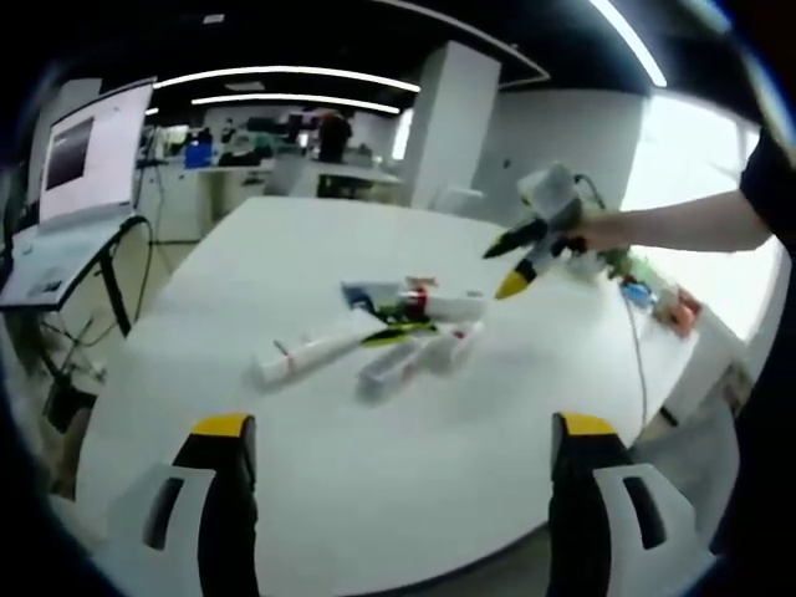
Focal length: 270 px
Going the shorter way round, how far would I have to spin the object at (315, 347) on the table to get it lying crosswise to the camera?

~50 deg

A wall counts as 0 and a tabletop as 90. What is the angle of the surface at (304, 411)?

~90 deg

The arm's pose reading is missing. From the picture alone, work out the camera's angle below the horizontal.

~30 deg

